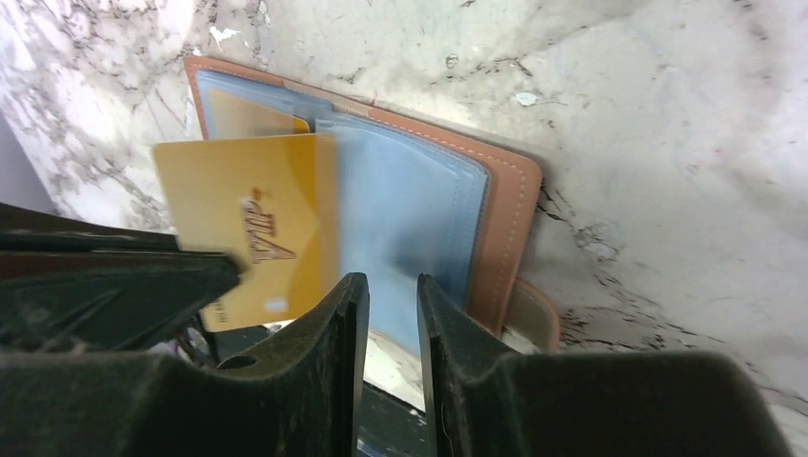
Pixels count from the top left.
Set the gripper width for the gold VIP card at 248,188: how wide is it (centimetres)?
Roughly 5.4 cm.
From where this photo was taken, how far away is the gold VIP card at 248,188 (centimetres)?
Roughly 13.7 cm.
